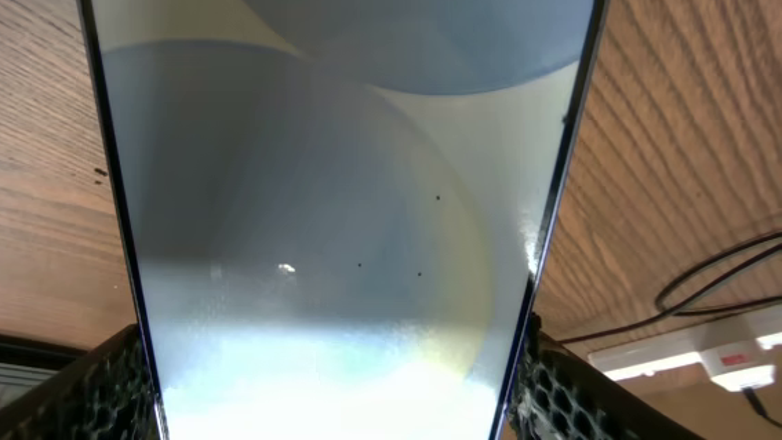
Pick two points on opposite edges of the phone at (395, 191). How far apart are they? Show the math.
Actual span ≈ 7.2 cm
Opposite edges: (115, 191), (559, 191)
Span in the image = 559 - 115 = 444 px
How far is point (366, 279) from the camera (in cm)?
8.0
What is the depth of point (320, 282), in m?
0.080
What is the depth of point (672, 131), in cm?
20.0
